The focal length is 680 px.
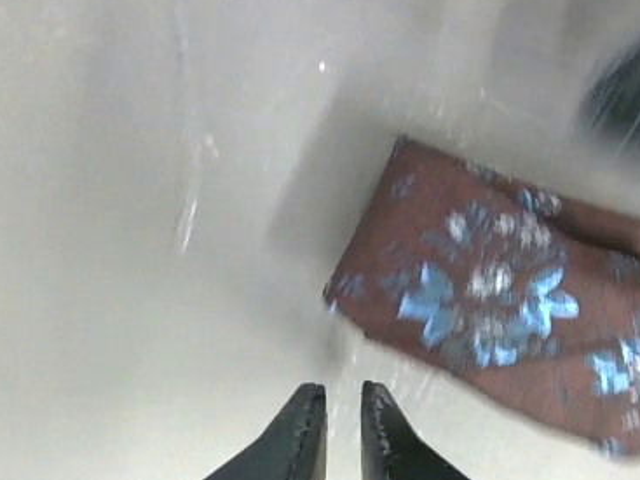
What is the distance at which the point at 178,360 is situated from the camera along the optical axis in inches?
6.01

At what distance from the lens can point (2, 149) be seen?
0.134m

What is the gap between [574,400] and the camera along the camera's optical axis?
0.394ft

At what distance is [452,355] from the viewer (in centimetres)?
12.0

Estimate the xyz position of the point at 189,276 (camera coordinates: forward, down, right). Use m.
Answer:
(0.148, 0.008, -0.028)

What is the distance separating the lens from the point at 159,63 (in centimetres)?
13.5

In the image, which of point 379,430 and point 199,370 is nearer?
point 379,430

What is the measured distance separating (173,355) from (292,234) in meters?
0.038

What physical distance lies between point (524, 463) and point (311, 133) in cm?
10.6

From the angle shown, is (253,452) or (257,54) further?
(257,54)

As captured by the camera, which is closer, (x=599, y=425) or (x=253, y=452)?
(x=253, y=452)

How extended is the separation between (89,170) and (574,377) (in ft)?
0.330

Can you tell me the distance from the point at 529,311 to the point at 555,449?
0.264ft

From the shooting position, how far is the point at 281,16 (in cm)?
13.6

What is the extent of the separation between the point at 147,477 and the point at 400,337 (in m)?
0.078

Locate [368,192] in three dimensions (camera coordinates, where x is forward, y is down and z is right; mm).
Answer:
(149, -10, 11)

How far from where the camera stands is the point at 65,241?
0.463ft

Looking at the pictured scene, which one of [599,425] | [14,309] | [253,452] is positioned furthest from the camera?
[14,309]

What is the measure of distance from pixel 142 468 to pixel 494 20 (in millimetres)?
127

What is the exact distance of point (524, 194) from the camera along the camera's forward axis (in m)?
0.153

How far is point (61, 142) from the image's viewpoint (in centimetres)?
13.6

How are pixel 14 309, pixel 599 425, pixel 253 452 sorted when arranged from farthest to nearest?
pixel 14 309 → pixel 599 425 → pixel 253 452

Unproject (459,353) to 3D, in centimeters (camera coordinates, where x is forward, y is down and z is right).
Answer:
(11.9, 2.0, 2.5)
